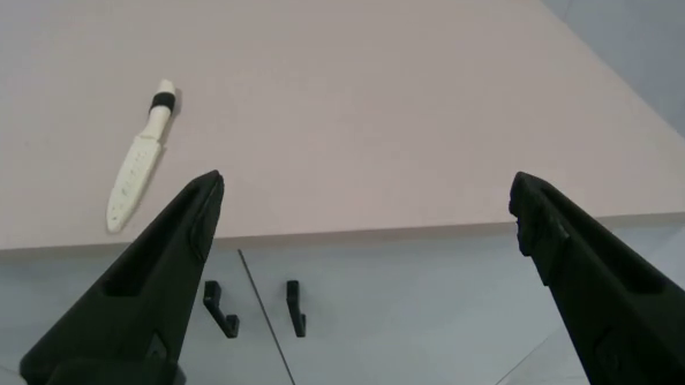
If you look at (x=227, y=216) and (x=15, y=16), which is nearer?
(x=227, y=216)

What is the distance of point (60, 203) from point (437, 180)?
324 mm

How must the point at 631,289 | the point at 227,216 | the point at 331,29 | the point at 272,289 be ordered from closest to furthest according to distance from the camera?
the point at 631,289, the point at 227,216, the point at 272,289, the point at 331,29

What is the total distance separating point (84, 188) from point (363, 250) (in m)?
0.252

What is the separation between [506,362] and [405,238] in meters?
0.466

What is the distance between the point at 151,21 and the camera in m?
0.533

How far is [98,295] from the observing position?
0.073 metres

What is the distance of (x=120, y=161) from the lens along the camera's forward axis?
1.142 ft

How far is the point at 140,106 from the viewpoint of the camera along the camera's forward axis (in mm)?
402

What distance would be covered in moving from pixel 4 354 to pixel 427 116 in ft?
1.983

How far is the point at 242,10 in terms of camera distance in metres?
0.554

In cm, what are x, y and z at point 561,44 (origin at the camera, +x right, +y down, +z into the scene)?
(28.6, -19.5, 49.0)

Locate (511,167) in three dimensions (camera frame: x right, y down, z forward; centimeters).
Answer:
(15.5, -2.3, 34.6)

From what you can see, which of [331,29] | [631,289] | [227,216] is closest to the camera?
[631,289]

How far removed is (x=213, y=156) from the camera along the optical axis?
1.159 feet

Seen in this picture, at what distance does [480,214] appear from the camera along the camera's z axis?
313mm

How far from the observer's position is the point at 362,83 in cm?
43.1

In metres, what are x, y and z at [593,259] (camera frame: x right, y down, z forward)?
(0.056, 0.015, 0.084)

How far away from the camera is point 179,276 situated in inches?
3.50

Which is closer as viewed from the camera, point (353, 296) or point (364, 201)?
point (364, 201)

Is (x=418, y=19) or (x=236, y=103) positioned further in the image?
(x=418, y=19)

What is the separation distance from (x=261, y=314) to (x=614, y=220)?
36.6 cm

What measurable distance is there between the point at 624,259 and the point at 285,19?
544 millimetres
